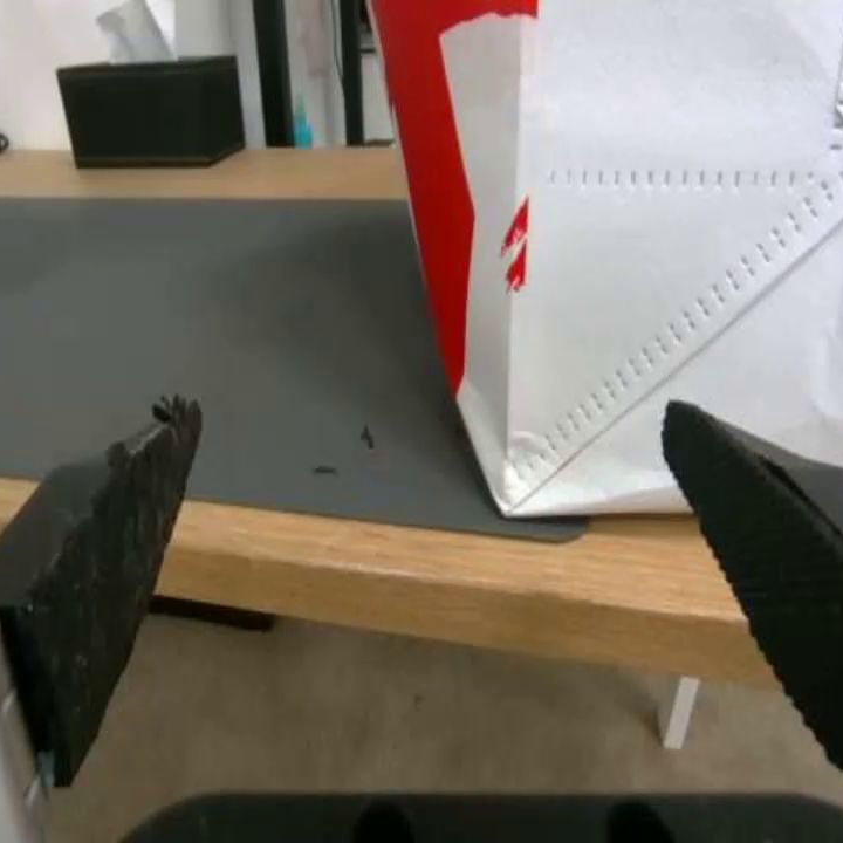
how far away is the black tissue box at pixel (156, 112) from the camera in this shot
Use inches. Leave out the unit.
28.9

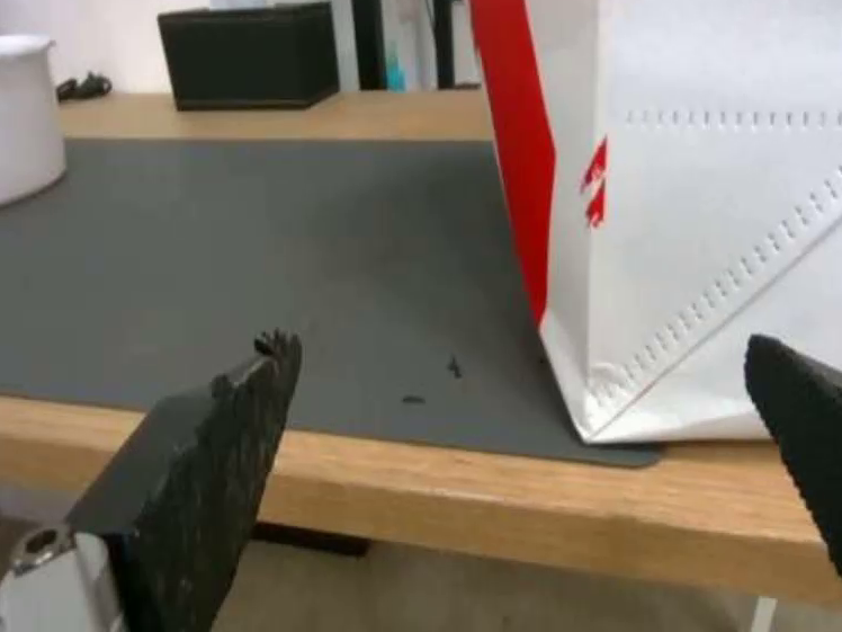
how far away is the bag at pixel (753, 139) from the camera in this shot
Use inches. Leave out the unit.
7.2

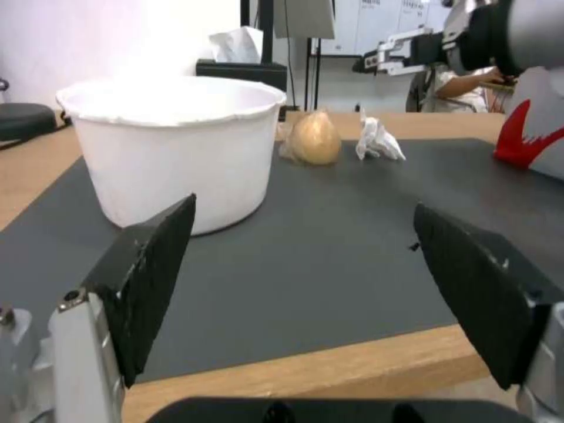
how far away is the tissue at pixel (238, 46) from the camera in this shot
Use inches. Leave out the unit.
25.5

